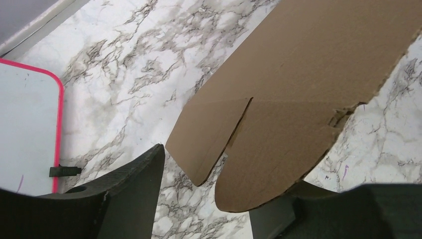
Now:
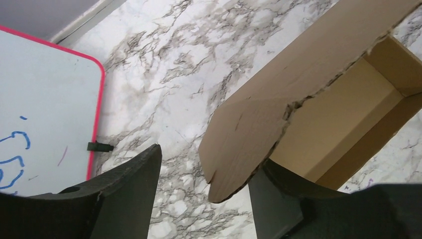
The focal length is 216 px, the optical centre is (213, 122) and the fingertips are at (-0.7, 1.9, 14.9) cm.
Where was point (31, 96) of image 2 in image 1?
out of view
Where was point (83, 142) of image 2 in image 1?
[44, 167]
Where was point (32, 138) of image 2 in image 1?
out of view
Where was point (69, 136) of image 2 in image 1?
[26, 162]
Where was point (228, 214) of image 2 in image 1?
[217, 223]
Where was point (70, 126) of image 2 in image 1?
[26, 151]
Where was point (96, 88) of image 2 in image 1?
[54, 105]
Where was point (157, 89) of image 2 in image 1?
[126, 100]
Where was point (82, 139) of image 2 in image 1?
[42, 164]
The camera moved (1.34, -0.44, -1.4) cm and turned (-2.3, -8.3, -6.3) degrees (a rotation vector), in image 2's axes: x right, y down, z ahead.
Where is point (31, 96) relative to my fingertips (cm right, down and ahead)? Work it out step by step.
Match in image 1: out of view, so can't triangulate
Depth by eye ≈ 27.8 cm
Right of the camera ≈ -23.7 cm
Down from the camera ≈ -3.4 cm
Offset = (right, down, depth) − fingertips = (-23.7, -3.4, 27.8) − (-0.7, 1.9, 14.9) = (-23.0, -5.3, 12.9) cm
If I closed now, would that point be between the fingertips? no
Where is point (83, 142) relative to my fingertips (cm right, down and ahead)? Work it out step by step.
Match in image 1: (44, 167)
Lens distortion: small
Corrected for the turn = (44, 167) rotated by (2.3, 8.3, 6.3) degrees = (87, 139)
Disparity in x = 87 − 83 = 4 px, too small to triangulate
Depth by eye ≈ 32.5 cm
Right of the camera = (x − centre x) × depth / focal length = (83 − 213) × 32.5 / 216 = -19.6 cm
Down from the camera = (y − centre y) × depth / focal length = (142 − 122) × 32.5 / 216 = 3.0 cm
Offset = (right, down, depth) − fingertips = (-19.6, 3.0, 32.5) − (-0.7, 1.9, 14.9) = (-18.9, 1.1, 17.6) cm
If I closed now, would that point be between the fingertips? no
